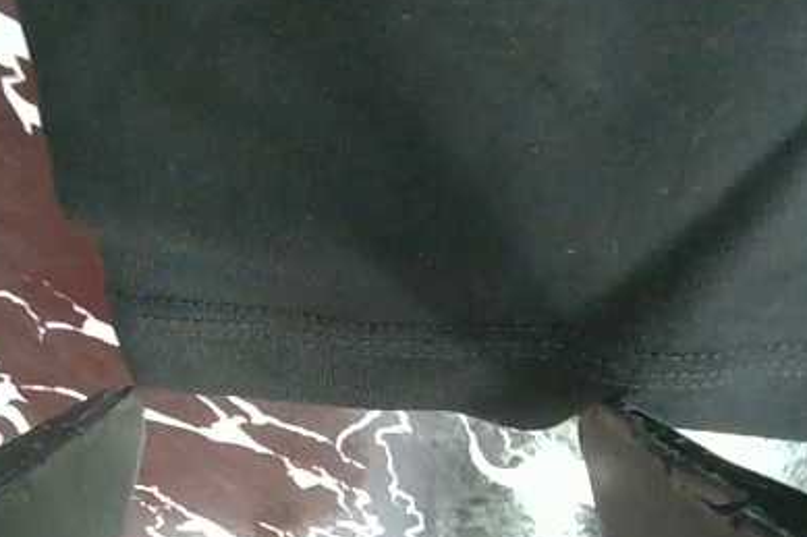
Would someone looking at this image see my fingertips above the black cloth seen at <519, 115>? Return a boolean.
False.
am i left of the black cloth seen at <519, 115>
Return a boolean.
True
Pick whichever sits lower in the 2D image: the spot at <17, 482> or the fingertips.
In the 2D image, the spot at <17, 482> appears lower than the fingertips.
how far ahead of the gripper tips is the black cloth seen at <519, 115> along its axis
Roughly 0.4 in ahead of the tips.
